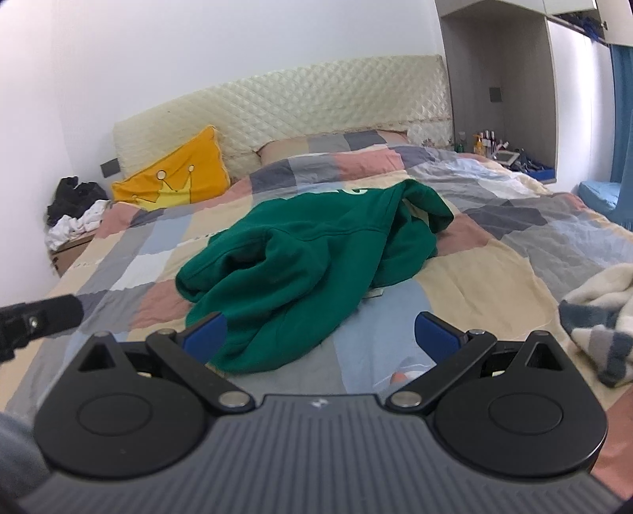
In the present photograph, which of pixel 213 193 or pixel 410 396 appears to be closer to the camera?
pixel 410 396

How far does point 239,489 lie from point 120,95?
178.5 cm

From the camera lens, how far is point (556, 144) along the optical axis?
1012 millimetres

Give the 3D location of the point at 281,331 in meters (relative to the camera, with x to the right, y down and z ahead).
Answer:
(-0.056, 0.116, 0.378)

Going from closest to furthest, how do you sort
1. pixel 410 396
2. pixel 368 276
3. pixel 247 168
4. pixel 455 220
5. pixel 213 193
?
1. pixel 410 396
2. pixel 368 276
3. pixel 455 220
4. pixel 213 193
5. pixel 247 168

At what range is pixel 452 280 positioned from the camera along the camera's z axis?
1.511 ft

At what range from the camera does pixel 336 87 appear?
1216 millimetres

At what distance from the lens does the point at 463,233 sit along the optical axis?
585 millimetres

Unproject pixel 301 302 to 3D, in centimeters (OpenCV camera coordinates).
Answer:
(-3.1, 8.2, 40.7)

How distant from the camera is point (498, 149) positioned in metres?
1.316

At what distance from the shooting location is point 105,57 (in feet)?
3.381

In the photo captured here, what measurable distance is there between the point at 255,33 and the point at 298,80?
349 mm

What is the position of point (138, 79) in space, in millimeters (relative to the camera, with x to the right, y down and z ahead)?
(-978, -876, 1138)

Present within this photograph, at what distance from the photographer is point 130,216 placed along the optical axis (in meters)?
1.030

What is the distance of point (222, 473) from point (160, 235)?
100.4 centimetres

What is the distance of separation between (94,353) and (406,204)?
1.812 ft

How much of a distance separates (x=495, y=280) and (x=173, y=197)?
1.184 m

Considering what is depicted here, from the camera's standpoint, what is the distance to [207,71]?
1176mm

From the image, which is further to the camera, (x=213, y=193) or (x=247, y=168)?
(x=247, y=168)

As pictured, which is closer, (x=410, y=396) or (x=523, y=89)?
(x=410, y=396)

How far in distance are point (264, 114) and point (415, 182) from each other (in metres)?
0.974

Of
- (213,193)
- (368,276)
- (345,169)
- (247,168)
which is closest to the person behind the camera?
(368,276)

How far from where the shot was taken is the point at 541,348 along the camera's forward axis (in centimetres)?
6.9
